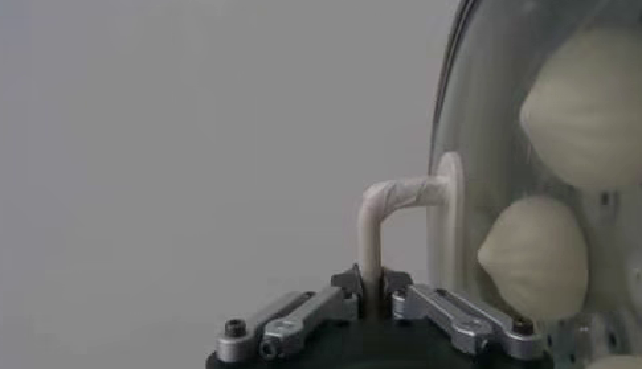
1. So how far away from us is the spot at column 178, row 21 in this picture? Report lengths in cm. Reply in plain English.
Roughly 46.5 cm from the viewpoint.
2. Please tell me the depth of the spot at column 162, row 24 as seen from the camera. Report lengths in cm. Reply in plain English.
Somewhere near 46.5 cm.
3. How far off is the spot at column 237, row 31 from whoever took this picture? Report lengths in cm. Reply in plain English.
The camera is 46.7 cm from the spot at column 237, row 31.
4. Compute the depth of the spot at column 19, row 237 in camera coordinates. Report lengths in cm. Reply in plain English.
Estimated at 45.3 cm.
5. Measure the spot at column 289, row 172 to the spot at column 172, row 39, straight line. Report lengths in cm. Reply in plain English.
approx 18.7 cm
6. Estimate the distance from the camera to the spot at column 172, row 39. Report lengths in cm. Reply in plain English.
Roughly 46.5 cm.
